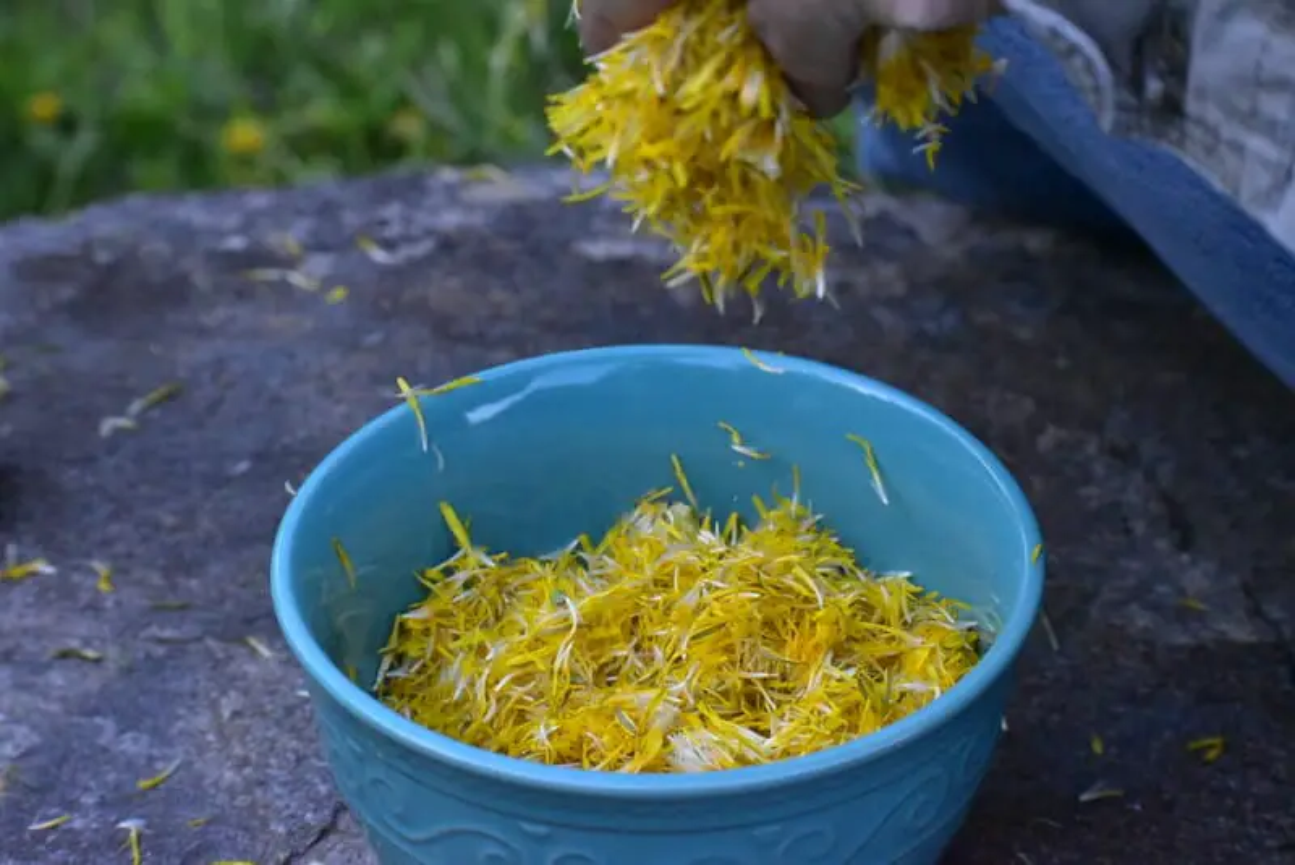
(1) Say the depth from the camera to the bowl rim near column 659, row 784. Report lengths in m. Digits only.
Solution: 0.469
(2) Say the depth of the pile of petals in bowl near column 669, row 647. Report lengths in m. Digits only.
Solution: 0.549
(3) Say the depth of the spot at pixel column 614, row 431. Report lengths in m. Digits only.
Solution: 0.600
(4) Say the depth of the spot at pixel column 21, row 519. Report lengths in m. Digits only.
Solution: 0.715
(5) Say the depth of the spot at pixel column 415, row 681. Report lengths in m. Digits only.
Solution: 0.565
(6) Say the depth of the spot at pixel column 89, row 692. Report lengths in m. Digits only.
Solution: 0.651
